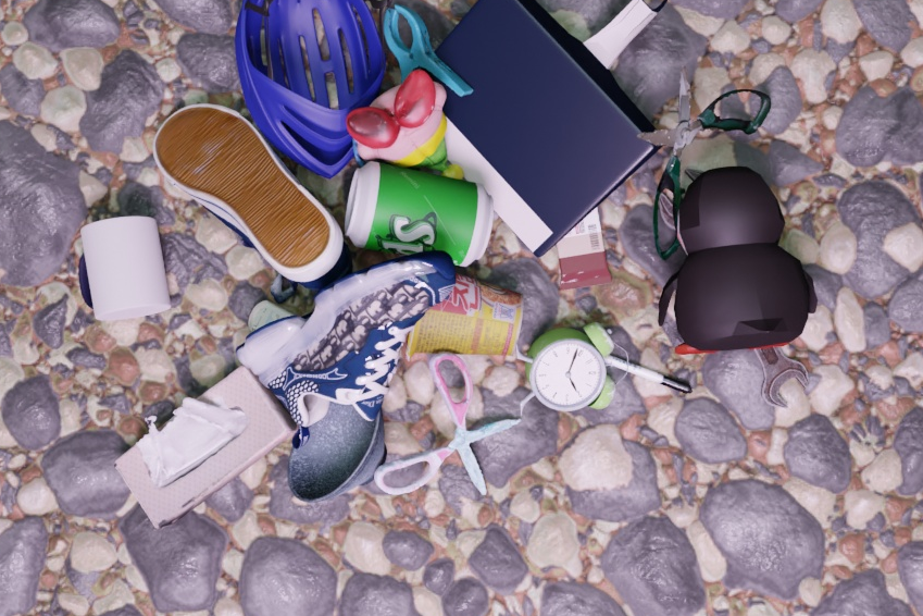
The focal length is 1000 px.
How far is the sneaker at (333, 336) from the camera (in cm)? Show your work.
Edges: (259, 379), (453, 263)
Real size across the view: about 22.3 cm
Size in the image = sqrt((453 - 259)^2 + (379 - 263)^2) = 226 px
Distance = focal length * real size / size in the image = 1000 * 22.3 / 226 = 98.7 cm
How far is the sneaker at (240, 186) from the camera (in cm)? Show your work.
Edges: (168, 117), (349, 271)
Real size across the view: about 25.6 cm
Size in the image = sqrt((349 - 168)^2 + (271 - 117)^2) = 238 px
Distance = focal length * real size / size in the image = 1000 * 25.6 / 238 = 107.6 cm
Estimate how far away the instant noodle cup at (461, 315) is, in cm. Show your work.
Edges: (411, 332), (519, 331)
Real size across the view: about 11.3 cm
Size in the image = sqrt((519 - 411)^2 + (332 - 331)^2) = 108 px
Distance = focal length * real size / size in the image = 1000 * 11.3 / 108 = 104.6 cm
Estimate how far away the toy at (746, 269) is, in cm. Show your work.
Edges: (737, 166), (737, 349)
Real size across the view: about 18.1 cm
Size in the image = 349 - 166 = 183 px
Distance = focal length * real size / size in the image = 1000 * 18.1 / 183 = 98.9 cm
